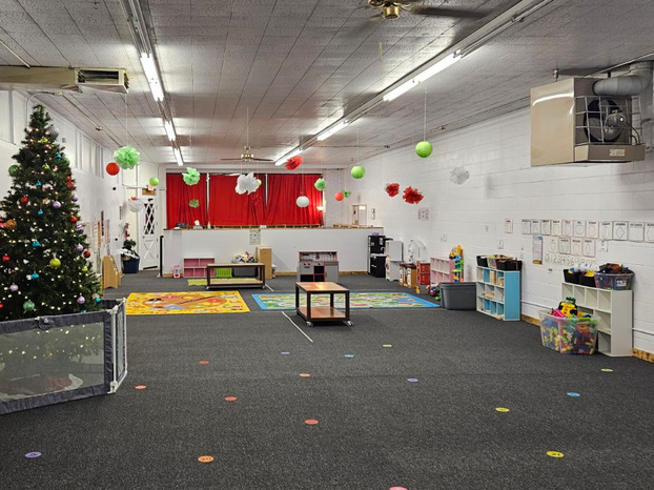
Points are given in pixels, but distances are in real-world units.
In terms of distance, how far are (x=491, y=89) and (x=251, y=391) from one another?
5.04 metres

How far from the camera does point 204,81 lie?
714 cm

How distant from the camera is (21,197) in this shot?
4975mm

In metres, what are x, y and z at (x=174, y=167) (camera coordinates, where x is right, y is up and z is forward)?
(-5.30, 2.67, 20.00)

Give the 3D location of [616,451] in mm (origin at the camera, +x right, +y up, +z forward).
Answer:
(1944, -1404, 4352)

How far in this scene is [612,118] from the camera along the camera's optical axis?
21.4 ft

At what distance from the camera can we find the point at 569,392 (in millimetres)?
5733

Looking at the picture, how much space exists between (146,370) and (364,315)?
4.31 m

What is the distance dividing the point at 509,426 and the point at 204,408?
2.41 metres

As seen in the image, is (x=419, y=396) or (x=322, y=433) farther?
(x=419, y=396)

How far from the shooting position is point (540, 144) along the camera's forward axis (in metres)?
6.88

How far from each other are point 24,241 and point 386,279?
11003mm

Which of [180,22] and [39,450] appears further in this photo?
[180,22]

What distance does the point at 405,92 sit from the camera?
25.9 feet

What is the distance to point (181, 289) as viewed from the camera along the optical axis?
41.7 feet

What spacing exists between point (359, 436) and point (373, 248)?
12064mm

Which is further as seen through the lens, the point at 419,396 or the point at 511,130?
the point at 511,130

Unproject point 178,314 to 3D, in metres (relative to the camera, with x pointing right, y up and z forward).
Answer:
(-2.42, -1.13, 9.42)

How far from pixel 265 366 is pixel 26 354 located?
2.47 meters

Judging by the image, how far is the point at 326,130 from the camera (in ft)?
37.9

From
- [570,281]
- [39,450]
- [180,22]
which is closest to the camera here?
[39,450]

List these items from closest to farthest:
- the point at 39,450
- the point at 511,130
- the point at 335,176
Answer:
the point at 39,450 → the point at 511,130 → the point at 335,176

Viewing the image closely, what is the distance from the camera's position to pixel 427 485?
369 centimetres
